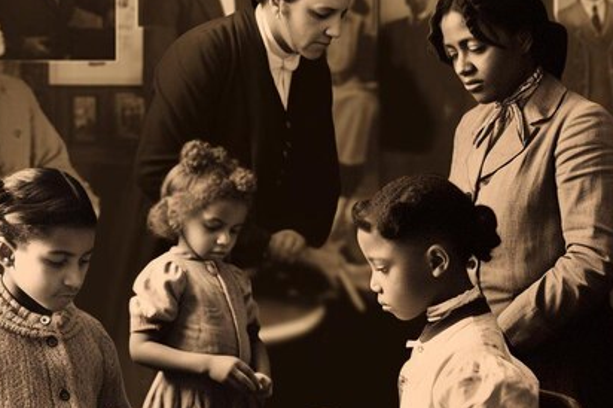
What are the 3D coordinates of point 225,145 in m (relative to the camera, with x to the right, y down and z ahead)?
(-0.23, -0.17, 4.01)

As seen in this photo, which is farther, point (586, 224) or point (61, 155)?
point (61, 155)

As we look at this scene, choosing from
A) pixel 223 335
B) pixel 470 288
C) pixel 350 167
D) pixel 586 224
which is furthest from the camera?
pixel 350 167

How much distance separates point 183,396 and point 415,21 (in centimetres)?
135

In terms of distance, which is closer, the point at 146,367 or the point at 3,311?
the point at 3,311

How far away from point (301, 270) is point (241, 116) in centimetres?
48

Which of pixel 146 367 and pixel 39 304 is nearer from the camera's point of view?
pixel 39 304

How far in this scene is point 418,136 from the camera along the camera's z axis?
4135 mm

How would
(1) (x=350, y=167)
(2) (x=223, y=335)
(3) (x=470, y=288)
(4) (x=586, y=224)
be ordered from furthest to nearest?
(1) (x=350, y=167), (2) (x=223, y=335), (4) (x=586, y=224), (3) (x=470, y=288)

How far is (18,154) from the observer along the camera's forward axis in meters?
4.04

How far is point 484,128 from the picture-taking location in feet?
10.3

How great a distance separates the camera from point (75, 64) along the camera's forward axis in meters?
4.06

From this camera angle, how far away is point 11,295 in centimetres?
251

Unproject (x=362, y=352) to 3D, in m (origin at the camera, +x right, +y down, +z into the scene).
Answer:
(0.17, 0.44, 4.13)

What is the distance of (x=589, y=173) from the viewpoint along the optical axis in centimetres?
293

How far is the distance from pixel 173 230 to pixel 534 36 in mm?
1165

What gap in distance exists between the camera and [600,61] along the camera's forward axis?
13.7 feet

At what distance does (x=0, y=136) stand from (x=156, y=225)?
0.59m

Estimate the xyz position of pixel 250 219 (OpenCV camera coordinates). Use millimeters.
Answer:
(-162, 45, 4055)

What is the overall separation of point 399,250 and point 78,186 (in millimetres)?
700

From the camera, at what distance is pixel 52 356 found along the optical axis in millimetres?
2508

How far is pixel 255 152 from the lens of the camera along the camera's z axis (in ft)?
13.2

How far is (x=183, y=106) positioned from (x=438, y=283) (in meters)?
1.96
